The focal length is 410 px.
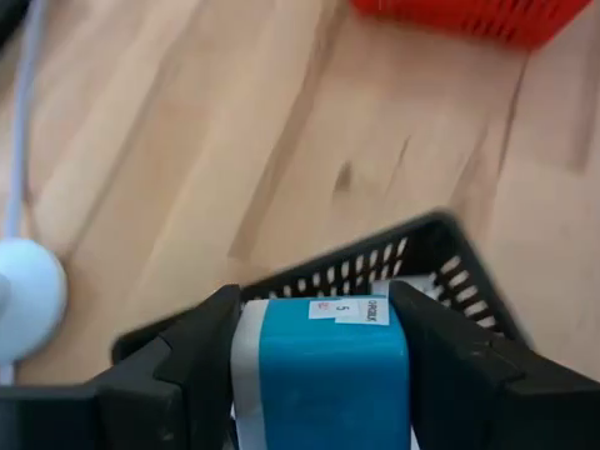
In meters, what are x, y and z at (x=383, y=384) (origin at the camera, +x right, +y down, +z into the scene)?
(0.015, 0.029, 0.075)

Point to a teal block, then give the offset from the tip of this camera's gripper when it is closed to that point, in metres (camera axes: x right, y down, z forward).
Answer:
[330,366], offset (0.002, 0.006, -0.035)

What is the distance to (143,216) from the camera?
238 millimetres

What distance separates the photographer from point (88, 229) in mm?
237

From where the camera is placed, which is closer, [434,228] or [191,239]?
[434,228]

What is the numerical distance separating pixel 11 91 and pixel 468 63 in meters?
0.313

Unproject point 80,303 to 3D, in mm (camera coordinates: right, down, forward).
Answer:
(-125, 44, 222)

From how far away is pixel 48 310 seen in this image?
21.0 centimetres

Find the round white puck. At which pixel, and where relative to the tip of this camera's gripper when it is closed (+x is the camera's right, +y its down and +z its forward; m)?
[6, 284], offset (-0.164, 0.012, 0.100)

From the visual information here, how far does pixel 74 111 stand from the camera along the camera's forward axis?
10.55 inches

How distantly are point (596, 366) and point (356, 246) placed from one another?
13.3 centimetres

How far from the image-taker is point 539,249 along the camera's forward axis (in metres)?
0.219

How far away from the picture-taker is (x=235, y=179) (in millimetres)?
243

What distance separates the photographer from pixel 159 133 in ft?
0.846

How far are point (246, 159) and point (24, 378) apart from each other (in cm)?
17.4

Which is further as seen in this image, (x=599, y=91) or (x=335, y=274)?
(x=599, y=91)

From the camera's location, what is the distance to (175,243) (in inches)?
9.10

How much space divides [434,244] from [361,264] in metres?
0.033

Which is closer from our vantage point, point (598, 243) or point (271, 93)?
point (598, 243)
